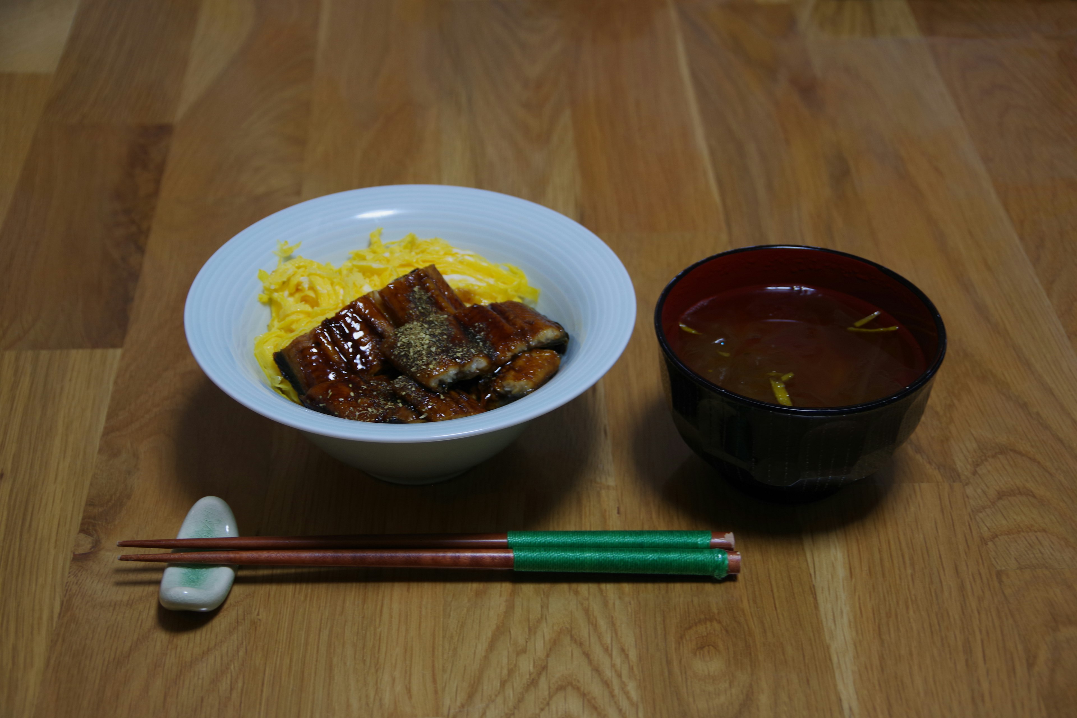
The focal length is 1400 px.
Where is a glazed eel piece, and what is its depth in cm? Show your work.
Pixel: (337, 347)
Edge pixels: (283, 375), (388, 320)
Size in the image = sqrt((388 - 283)^2 + (375 - 320)^2) = 119 px
Real size: about 4.6 cm
Depth = focal length * real size / size in the image = 1400 * 4.6 / 119 = 54.1 cm
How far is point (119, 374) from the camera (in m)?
0.613
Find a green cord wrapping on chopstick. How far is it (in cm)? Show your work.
Pixel: (623, 561)
Edge pixels: (513, 559), (728, 563)
Size in the image = sqrt((728 - 513)^2 + (563 - 559)^2) = 215 px
Real size: about 7.9 cm
Depth = focal length * real size / size in the image = 1400 * 7.9 / 215 = 51.4 cm
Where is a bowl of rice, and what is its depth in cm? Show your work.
Pixel: (378, 253)
Edge pixels: (184, 318), (633, 298)
Size in the image = sqrt((633 - 184)^2 + (318 - 298)^2) = 449 px
Real size: about 18.0 cm
Depth = focal length * real size / size in the image = 1400 * 18.0 / 449 = 56.1 cm
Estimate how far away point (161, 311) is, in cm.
65.0
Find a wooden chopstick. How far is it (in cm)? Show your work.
Pixel: (425, 558)
Edge pixels: (120, 558), (740, 562)
Size in the image = sqrt((740 - 120)^2 + (562 - 558)^2) = 620 px
Real size: about 22.8 cm
Depth = focal length * real size / size in the image = 1400 * 22.8 / 620 = 51.5 cm
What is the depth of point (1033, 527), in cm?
53.8
